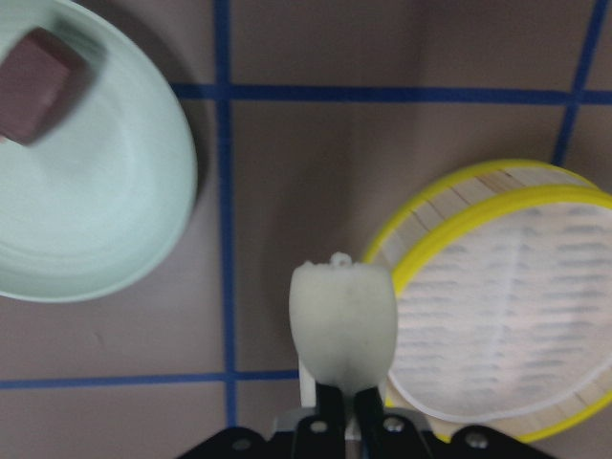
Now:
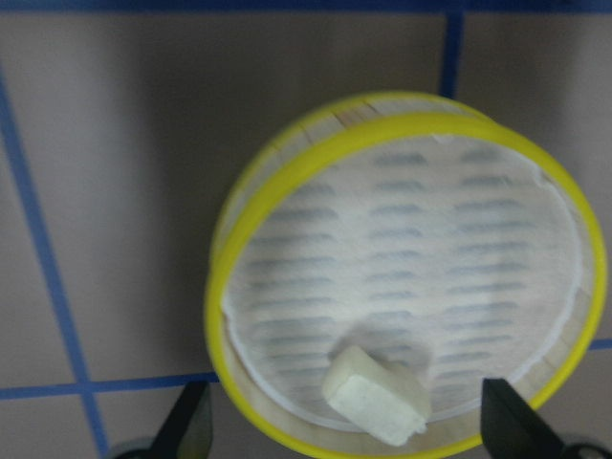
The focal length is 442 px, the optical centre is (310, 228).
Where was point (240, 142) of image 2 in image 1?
[392, 191]
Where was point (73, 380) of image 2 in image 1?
[223, 370]
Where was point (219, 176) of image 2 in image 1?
[371, 215]
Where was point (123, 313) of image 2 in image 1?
[274, 317]
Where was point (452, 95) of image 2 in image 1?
[561, 164]
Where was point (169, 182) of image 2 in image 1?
[332, 218]
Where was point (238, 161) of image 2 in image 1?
[387, 205]
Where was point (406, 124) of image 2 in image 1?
[544, 195]
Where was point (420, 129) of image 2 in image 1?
[554, 199]
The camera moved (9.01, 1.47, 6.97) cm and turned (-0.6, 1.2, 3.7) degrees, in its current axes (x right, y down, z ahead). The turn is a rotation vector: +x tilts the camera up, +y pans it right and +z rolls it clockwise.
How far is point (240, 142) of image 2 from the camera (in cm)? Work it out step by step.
Match in image 1: (392, 191)
Lens distortion: small
Corrected for the turn = (392, 191) rotated by (0.6, -1.2, -3.7) degrees = (380, 182)
Disparity in x = 380 - 240 = 140 px
Pixels from centre = 380 - 310 = 70 px
Depth = (focal length * move right - pixels from centre * move ahead) / disparity = (442 * 9.01 - 70 * 6.97) / 140 = (3982.42 - 487.9) / 140 = 3494.52 / 140 = 25.0 cm
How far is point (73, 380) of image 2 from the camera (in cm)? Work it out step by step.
Match in image 1: (223, 370)
Lens distortion: small
Corrected for the turn = (223, 370) rotated by (0.6, -1.2, -3.7) degrees = (223, 371)
Disparity in x = 223 - 73 = 150 px
Pixels from centre = 223 - 310 = -87 px
Depth = (focal length * move right - pixels from centre * move ahead) / disparity = (442 * 9.01 - (-87) * 6.97) / 150 = (3982.42 - (-606.39)) / 150 = 4588.81 / 150 = 30.6 cm
